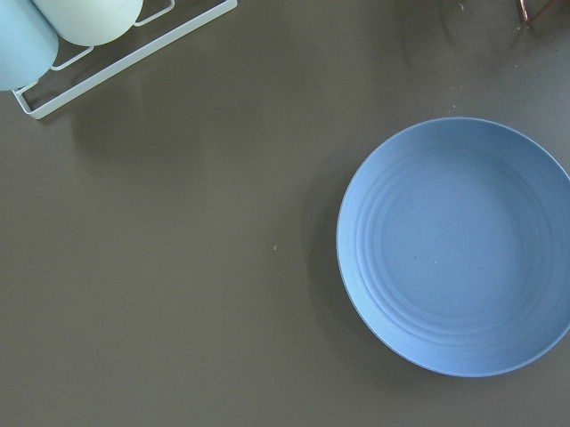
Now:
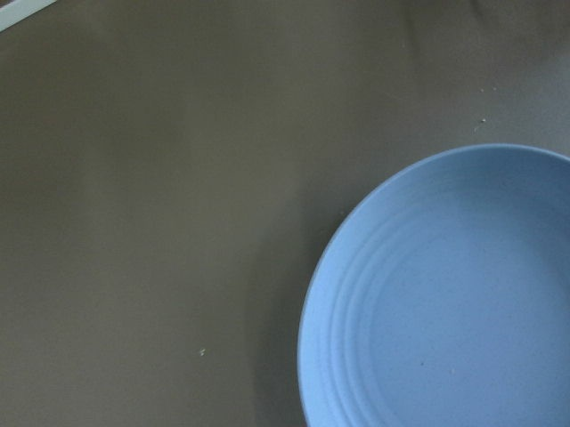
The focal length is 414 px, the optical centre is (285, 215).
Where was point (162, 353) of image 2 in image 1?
[251, 249]
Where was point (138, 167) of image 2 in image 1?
[236, 137]
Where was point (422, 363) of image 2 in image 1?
[415, 258]
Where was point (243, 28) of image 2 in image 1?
[299, 52]
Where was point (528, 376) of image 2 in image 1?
[486, 268]
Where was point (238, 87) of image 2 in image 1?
[296, 88]
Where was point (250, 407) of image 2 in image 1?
[305, 284]
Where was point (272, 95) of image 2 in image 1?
[318, 92]
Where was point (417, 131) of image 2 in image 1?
[410, 113]
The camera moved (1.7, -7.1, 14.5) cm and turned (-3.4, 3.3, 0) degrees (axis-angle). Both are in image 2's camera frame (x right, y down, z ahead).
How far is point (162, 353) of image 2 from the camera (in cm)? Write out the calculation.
In image 1: (251, 249)
Lens distortion: small
Without the rotation = (251, 249) rotated by (3.4, -3.3, 0) degrees = (227, 224)
Parallax in y = 224 - 353 = -129 px
Pixels from centre = 224 - 215 = 9 px
Depth = (focal length · move down - pixels from centre · move ahead) / parallax = (414 · (-7.1) - 9 · 14.5) / (-129) = (-2939.4 - 130.5) / (-129) = -3069.9 / (-129) = 23.8 cm
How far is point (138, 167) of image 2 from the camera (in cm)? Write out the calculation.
In image 1: (236, 137)
Lens distortion: small
Without the rotation = (236, 137) rotated by (3.4, -3.3, 0) degrees = (211, 110)
Parallax in x = 211 - 138 = 73 px
Pixels from centre = 211 - 285 = -74 px
Depth = (focal length · move right - pixels from centre · move ahead) / parallax = (414 · 1.7 - (-74) · 14.5) / 73 = (703.8 - (-1073)) / 73 = 1776.8 / 73 = 24.3 cm
